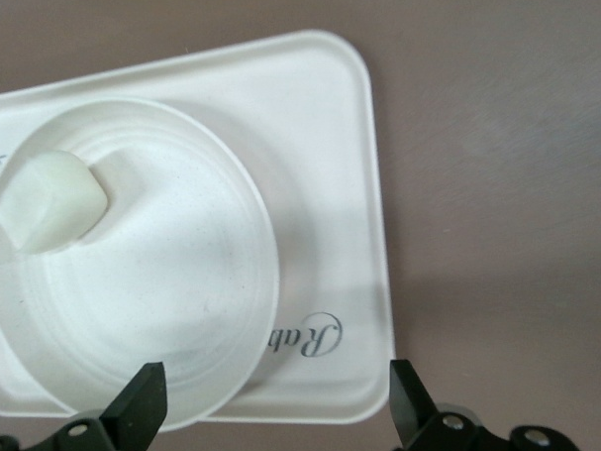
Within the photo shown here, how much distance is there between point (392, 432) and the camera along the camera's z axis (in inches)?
8.89

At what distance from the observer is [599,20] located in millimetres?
189

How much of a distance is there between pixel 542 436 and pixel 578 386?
14.7cm

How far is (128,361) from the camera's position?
255 mm

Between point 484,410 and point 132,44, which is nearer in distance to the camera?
point 484,410

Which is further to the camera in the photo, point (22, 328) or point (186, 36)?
point (22, 328)

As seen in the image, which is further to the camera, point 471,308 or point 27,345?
point 27,345

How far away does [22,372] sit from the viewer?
278mm

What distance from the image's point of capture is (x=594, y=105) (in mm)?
192

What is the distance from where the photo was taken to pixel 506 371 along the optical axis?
21.1cm

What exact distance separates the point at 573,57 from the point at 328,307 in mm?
184

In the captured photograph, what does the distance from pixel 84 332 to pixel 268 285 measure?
5.38 inches

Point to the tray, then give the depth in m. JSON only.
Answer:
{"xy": [321, 139], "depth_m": 0.218}

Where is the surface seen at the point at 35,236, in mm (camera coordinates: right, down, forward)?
(-151, 6, 218)

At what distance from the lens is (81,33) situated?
0.816 feet

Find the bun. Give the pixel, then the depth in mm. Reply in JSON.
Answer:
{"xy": [49, 202], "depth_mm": 213}

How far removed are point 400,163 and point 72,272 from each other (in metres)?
0.225

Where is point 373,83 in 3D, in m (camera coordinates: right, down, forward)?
(0.041, -0.079, 0.213)

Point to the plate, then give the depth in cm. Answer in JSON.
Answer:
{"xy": [162, 316], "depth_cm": 24.7}

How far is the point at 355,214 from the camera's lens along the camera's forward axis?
21.7cm
